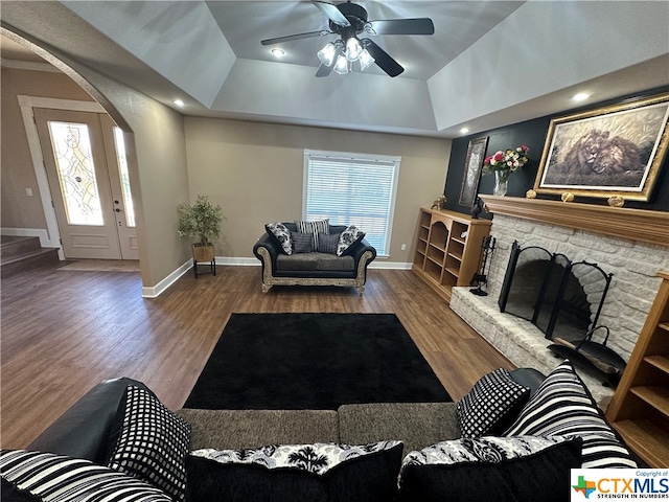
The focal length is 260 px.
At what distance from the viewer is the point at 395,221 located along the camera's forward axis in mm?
4988

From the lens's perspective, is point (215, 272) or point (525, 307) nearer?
point (525, 307)

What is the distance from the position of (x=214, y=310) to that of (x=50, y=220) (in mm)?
3520

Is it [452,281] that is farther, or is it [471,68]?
[452,281]

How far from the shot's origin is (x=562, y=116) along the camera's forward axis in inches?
102

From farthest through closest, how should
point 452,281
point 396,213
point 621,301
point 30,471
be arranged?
point 396,213 > point 452,281 > point 621,301 > point 30,471

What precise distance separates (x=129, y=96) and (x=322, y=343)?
132 inches

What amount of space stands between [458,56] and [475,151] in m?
1.51

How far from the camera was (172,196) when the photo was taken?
3893mm

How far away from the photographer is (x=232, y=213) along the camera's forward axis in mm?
4629

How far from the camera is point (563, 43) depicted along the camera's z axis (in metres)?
1.91

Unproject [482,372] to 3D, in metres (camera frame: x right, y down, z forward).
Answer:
(1.31, 1.08, 2.32)

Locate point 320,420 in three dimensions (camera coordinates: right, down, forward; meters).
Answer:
(-0.07, 0.82, 1.26)

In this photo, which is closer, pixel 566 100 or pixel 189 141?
pixel 566 100

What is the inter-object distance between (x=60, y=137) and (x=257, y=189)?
3.02 metres

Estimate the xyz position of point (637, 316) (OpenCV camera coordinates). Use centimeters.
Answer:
(217, 47, 188)

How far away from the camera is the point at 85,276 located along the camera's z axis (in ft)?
12.5

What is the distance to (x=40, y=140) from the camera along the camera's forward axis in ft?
13.1

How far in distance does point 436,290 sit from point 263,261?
2.62m

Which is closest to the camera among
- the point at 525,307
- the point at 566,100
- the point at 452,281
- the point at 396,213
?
the point at 566,100

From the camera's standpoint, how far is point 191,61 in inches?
105

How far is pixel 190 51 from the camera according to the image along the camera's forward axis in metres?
2.56

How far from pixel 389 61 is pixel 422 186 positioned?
2.96 meters
